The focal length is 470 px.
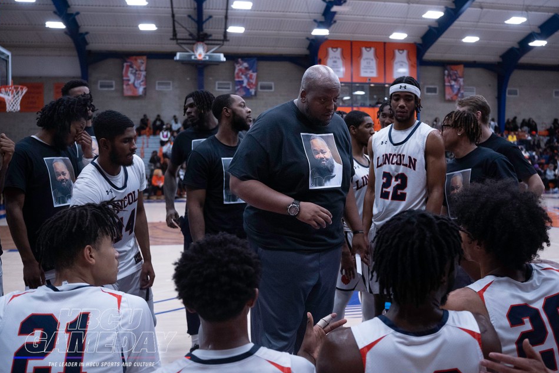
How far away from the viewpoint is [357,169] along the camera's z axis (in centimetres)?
436

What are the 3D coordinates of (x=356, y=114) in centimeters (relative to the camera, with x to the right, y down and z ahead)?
(76, -70, 458)

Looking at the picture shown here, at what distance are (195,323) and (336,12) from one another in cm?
1653

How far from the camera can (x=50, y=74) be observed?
2029 cm

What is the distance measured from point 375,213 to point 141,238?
1.76m

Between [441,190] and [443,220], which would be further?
[441,190]

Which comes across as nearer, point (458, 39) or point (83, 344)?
point (83, 344)

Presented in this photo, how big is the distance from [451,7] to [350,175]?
58.1 feet

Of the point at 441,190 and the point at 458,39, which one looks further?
the point at 458,39

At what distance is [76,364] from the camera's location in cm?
163

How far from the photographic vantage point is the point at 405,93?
357 cm

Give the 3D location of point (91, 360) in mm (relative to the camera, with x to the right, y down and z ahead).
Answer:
(-650, 601, 1644)

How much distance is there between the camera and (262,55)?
21.3 meters

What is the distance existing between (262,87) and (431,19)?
306 inches

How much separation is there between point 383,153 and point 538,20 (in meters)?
19.8

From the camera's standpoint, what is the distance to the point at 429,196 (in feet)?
11.1

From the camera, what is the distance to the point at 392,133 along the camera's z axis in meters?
3.63

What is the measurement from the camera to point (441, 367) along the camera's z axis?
145 centimetres

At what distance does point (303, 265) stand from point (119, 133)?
4.76 feet

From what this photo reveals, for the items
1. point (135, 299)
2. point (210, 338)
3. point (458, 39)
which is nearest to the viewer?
point (210, 338)

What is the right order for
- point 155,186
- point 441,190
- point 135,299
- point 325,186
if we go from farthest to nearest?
point 155,186 > point 441,190 > point 325,186 > point 135,299

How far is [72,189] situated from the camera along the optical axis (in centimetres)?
311

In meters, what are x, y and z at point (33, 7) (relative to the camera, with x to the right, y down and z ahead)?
(-8.72, -6.35, 16.74)
